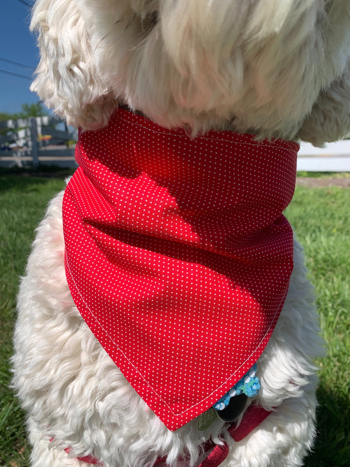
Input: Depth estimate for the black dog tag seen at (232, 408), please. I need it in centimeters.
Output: 42.4 cm.
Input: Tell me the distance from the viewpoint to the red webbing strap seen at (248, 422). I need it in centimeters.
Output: 44.0 cm.
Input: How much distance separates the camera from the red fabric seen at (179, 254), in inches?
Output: 16.3 in.
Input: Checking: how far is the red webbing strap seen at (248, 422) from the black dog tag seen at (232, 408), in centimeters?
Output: 2.7 cm.
